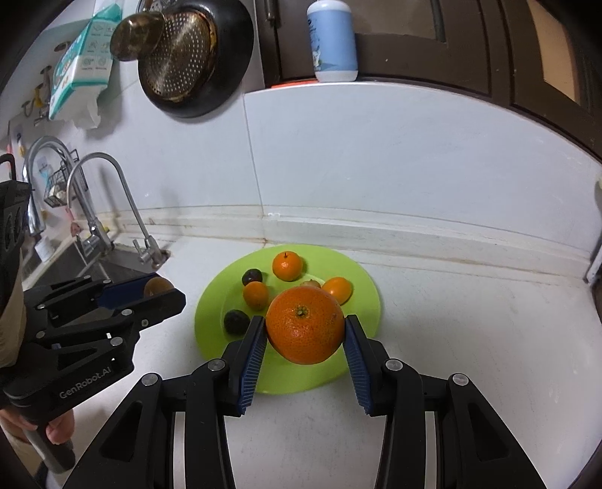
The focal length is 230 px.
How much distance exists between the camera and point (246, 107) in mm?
272

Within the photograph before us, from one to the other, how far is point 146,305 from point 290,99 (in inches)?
11.20

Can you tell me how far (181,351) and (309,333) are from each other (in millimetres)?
219

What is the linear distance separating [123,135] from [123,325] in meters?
0.497

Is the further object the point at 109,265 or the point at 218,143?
the point at 109,265

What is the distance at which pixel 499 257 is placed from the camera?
0.281 m

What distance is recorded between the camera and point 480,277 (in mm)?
283

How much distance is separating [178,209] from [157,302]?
14.73 inches

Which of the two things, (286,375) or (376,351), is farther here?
(286,375)

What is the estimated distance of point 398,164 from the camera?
0.890 feet

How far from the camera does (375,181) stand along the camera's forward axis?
0.975ft

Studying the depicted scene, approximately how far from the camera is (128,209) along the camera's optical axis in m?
0.487

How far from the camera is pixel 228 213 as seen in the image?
40.1 cm

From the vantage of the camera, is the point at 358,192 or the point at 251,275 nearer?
the point at 251,275

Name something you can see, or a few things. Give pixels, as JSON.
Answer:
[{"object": "perforated metal strainer", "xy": [181, 56]}, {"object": "blue-and-white bottle", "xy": [333, 41]}]

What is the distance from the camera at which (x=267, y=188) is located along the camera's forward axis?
353mm

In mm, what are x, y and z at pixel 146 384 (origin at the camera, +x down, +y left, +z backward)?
(43, 53, -57)

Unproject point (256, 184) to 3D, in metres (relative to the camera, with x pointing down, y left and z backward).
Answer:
(-0.118, 0.076, -0.352)
